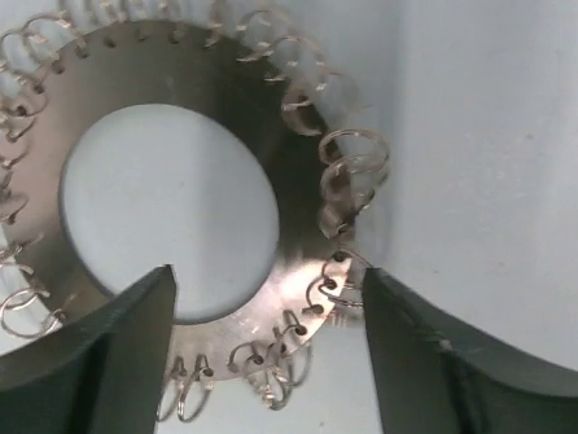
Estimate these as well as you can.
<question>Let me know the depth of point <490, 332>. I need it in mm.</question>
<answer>Depth: 184 mm.</answer>
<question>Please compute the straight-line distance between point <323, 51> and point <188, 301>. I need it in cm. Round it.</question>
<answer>About 11 cm apart.</answer>
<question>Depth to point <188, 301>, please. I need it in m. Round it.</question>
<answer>The depth is 0.20 m.</answer>
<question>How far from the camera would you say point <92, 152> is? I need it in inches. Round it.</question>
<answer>Estimated at 8 in.</answer>
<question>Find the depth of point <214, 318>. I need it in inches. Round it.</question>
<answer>I'd estimate 8 in.</answer>
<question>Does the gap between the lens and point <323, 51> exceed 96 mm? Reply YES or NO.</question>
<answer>YES</answer>
